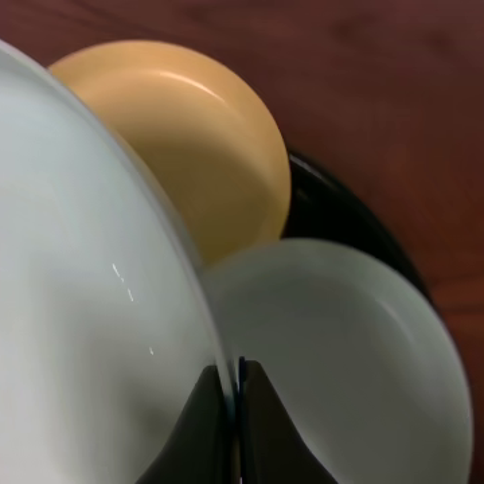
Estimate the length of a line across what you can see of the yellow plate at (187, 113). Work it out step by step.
Real size ≈ 16.6 cm
Opposite edges: (120, 41), (278, 237)
Apparent size = √((278 - 120)² + (237 - 41)²) = 252 px
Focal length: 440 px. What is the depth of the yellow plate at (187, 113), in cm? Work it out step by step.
Distance = focal length × real size / apparent size = 440 × 16.6 / 252 = 29.0 cm
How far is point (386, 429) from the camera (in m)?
0.259
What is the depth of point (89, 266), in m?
0.126
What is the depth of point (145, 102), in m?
0.297
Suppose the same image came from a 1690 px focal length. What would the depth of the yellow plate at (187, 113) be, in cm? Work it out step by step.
Distance = focal length × real size / apparent size = 1690 × 16.6 / 252 = 111.3 cm
